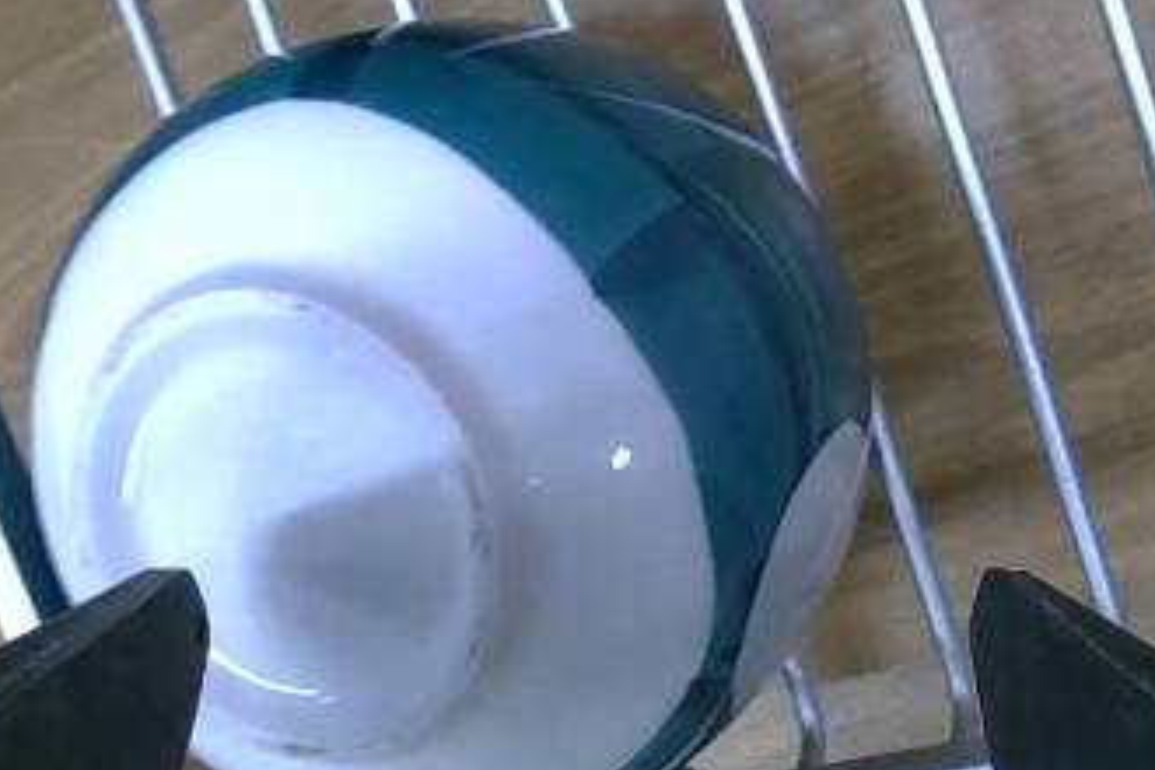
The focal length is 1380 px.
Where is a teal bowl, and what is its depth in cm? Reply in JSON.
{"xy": [460, 344], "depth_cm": 14.6}
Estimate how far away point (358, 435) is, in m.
0.148
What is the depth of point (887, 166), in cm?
22.9
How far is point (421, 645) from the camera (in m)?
0.151
